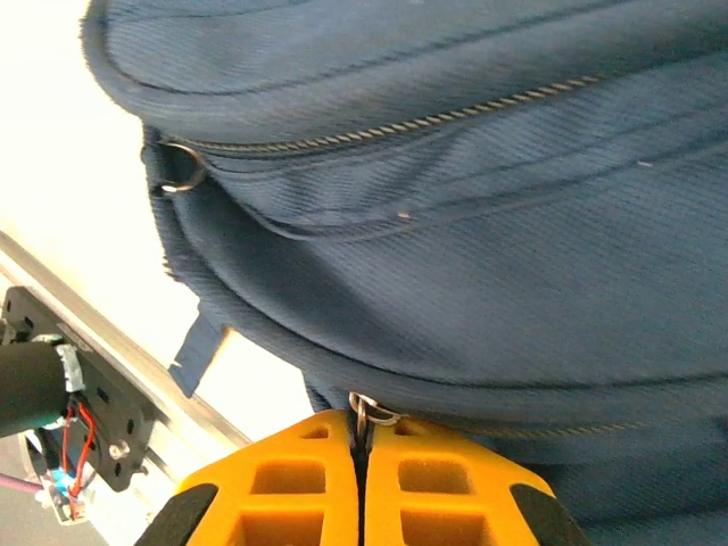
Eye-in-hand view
### Say how far the point at column 152, row 305 is from the point at column 90, row 394. In millimetres, please.
About 85mm.

### Looking at this photo, is the point at column 224, row 485 or the point at column 90, row 394 farther from where the picture was taken?
The point at column 90, row 394.

### Quick one: depth of the point at column 94, row 371? In millimetres, please.
About 315mm.

### The point at column 66, row 396 to the point at column 516, row 474, how far? In millimetres, please.
About 343mm.

